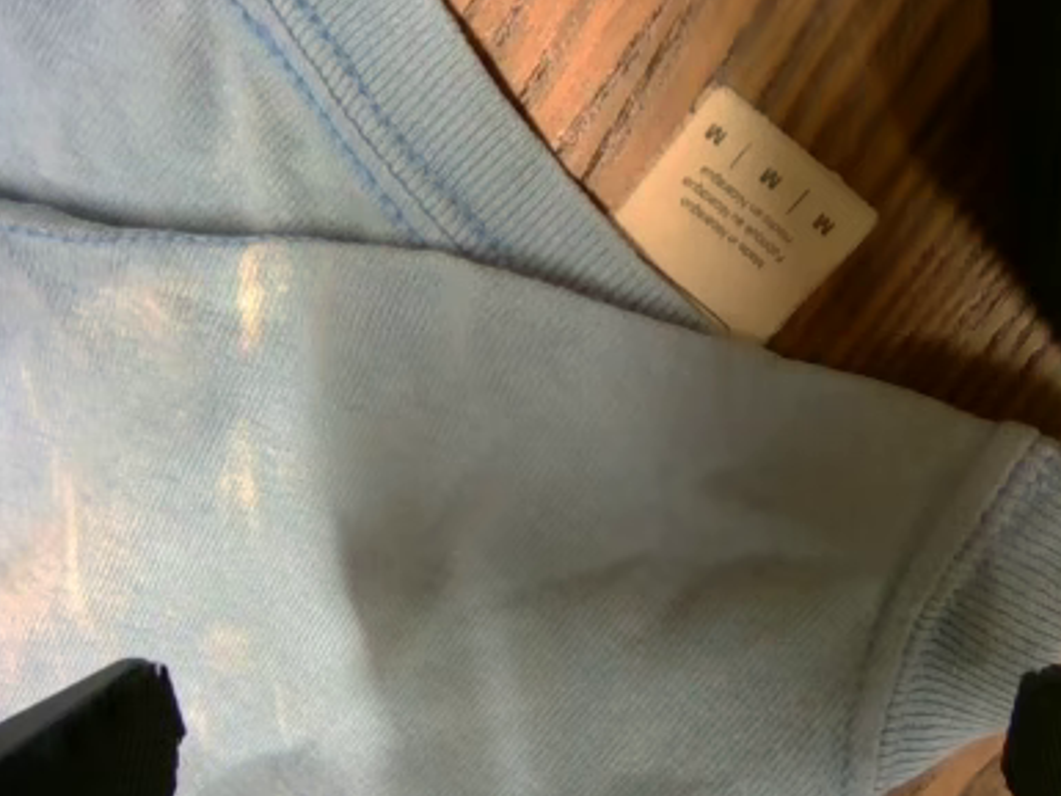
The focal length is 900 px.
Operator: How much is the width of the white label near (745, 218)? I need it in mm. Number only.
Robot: 25
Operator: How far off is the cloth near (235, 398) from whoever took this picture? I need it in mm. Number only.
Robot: 131
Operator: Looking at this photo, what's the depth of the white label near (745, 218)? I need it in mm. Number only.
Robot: 113
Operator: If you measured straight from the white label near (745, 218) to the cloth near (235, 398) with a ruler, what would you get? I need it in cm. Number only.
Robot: 7.8
